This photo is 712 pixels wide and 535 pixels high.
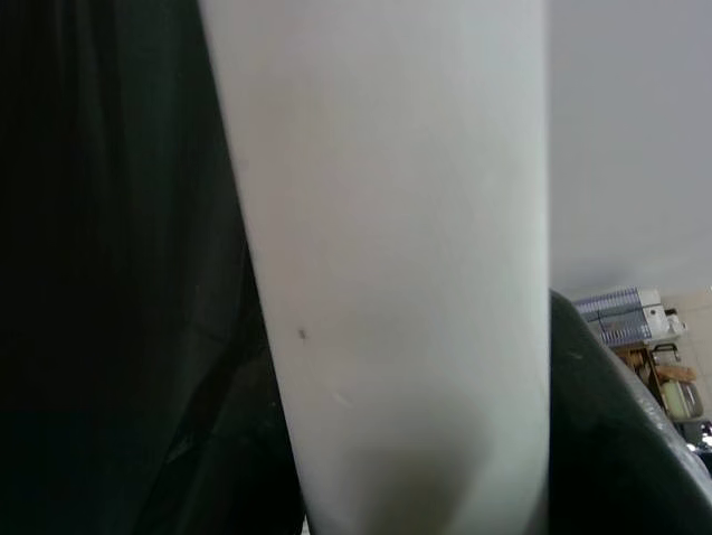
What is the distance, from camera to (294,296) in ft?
0.182

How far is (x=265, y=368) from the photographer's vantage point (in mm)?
62

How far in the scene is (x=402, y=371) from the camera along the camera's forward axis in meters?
0.054

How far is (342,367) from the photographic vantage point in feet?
0.179

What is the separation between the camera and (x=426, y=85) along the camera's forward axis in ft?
0.167

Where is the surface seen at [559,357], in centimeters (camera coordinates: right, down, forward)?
(2.8, 1.3, 6.2)

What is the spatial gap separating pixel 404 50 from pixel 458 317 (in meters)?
0.031

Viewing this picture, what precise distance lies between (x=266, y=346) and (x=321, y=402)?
12 mm

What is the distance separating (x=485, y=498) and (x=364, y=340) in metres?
0.026

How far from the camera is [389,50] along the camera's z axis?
5.0cm

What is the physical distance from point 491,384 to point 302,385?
0.023m

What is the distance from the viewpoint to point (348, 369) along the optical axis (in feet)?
0.179

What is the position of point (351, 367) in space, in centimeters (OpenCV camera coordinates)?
(-0.1, 1.2, 5.4)

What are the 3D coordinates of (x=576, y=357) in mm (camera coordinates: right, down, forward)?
(30, 12, 61)

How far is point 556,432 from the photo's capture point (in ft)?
0.192

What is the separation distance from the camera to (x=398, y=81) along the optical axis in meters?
0.051

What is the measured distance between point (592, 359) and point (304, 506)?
1.78 inches
